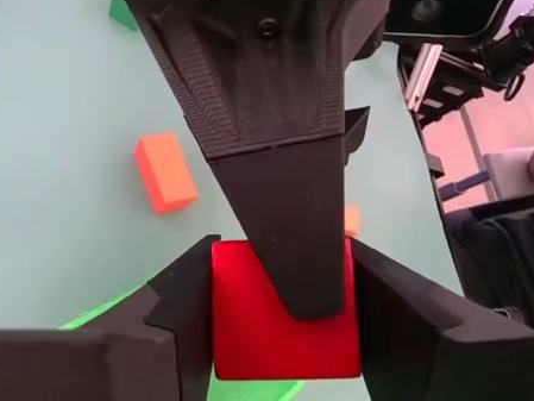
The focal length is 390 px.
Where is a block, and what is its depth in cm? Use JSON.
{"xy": [162, 162], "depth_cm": 31.3}
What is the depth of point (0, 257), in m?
0.26
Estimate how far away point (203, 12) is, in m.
0.07
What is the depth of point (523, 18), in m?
0.68
